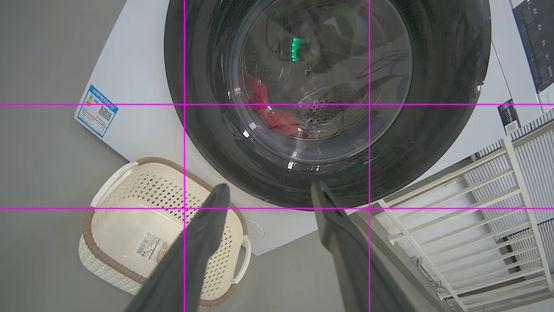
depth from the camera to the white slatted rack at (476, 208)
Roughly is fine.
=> About 148 cm from the camera.
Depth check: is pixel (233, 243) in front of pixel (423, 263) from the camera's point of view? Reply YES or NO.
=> YES
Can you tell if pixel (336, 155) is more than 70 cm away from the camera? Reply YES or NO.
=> NO
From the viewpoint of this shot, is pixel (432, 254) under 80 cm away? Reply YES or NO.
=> NO
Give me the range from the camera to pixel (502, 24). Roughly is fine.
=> Close to 27 cm.
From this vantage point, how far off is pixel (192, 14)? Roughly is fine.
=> About 29 cm.
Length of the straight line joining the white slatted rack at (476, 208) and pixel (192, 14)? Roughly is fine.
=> About 208 cm, straight-line.
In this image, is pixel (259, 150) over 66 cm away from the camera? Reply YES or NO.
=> NO
